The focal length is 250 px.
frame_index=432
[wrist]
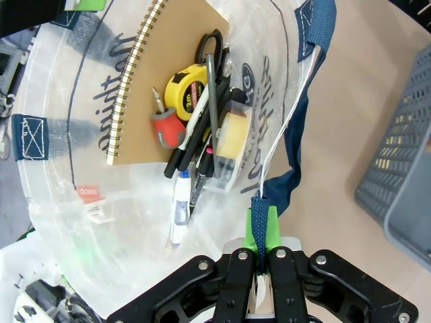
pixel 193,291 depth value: 0.097 m
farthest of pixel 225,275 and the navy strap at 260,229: the navy strap at 260,229
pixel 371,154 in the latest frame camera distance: 0.308 m
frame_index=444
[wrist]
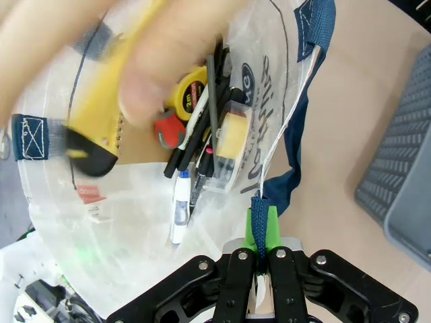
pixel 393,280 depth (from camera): 0.299 m
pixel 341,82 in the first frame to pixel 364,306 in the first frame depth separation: 0.245 m
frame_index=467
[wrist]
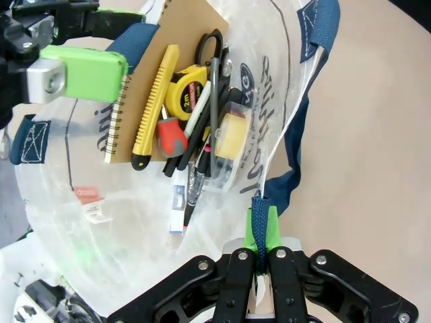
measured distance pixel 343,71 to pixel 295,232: 0.251 m
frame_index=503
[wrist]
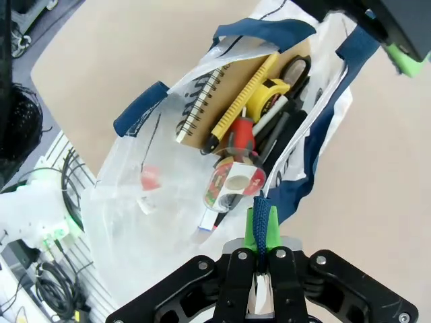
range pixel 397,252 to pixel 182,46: 0.527 m
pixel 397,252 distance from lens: 0.327 m
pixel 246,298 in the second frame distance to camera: 0.081 m
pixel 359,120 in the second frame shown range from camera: 0.311 m
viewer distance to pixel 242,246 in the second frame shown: 0.116 m
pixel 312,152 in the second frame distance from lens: 0.328 m
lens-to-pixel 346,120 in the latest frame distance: 0.349 m
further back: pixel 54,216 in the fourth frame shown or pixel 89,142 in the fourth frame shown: pixel 54,216 in the fourth frame shown
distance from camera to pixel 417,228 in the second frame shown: 0.284 m
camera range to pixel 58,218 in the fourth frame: 0.492 m
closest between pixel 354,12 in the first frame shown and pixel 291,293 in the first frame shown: pixel 291,293 in the first frame shown
